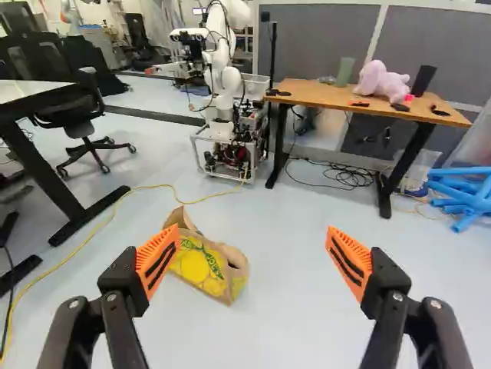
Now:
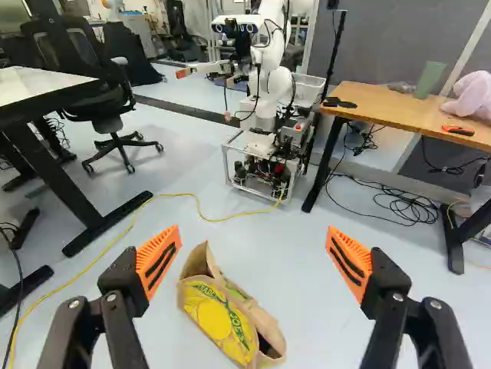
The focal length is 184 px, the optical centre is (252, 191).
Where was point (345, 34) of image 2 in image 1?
[280, 41]
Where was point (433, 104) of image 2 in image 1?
[350, 90]
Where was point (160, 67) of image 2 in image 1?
[125, 78]
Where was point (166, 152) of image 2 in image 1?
[139, 152]
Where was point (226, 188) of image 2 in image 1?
[199, 176]
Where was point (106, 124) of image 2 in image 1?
[78, 128]
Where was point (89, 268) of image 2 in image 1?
[76, 253]
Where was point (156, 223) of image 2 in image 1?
[136, 211]
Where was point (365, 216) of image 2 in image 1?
[317, 186]
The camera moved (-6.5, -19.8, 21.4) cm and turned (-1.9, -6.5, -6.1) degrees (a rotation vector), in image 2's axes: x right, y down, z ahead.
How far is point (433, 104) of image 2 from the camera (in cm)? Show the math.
In image 1: (350, 90)
Lens distortion: too large to triangulate
Depth by eye ≈ 90.0 cm
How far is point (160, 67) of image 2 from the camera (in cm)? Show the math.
In image 1: (125, 78)
Lens distortion: small
Corrected for the turn = (125, 78) rotated by (1.9, 6.5, 6.1) degrees = (163, 66)
Parallax in x = 163 - 160 = 3 px, too small to triangulate
Depth by eye ≈ 496.1 cm
